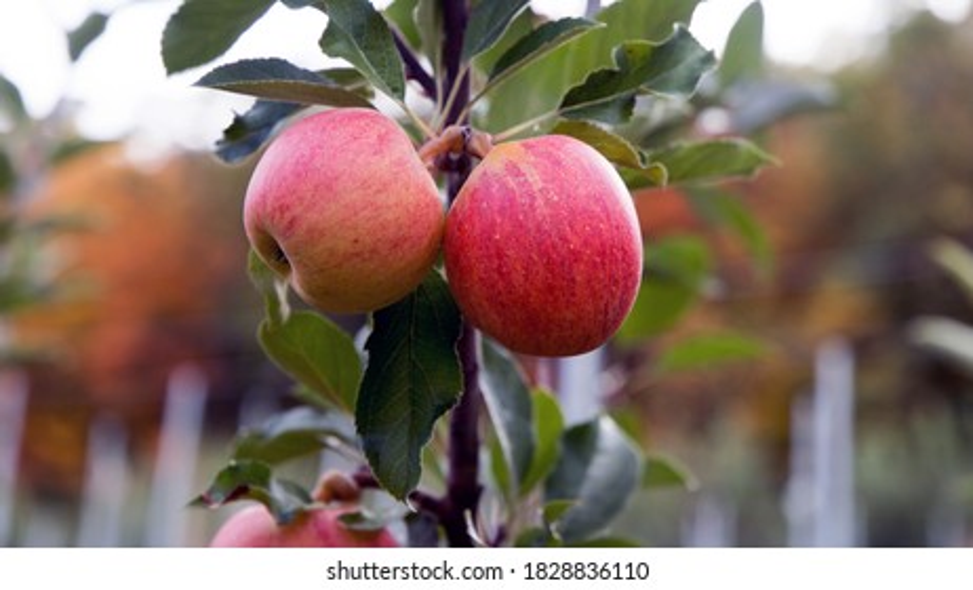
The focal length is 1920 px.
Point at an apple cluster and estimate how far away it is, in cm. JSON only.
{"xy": [489, 234], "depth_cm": 67.1}
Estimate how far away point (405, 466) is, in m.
0.709
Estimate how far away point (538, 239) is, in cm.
67.1
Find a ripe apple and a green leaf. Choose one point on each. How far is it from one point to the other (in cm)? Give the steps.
Ripe apple: at (544, 247), depth ≈ 67.2 cm
Green leaf: at (409, 382), depth ≈ 71.8 cm
Difference across the image ≈ 6.9 cm
Depth difference = 71.8 - 67.2 = 4.6 cm
Straight-line distance = √(difference across the image² + depth difference²) = √(6.9² + 4.6²) = 8.3 cm
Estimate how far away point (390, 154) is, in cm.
68.0
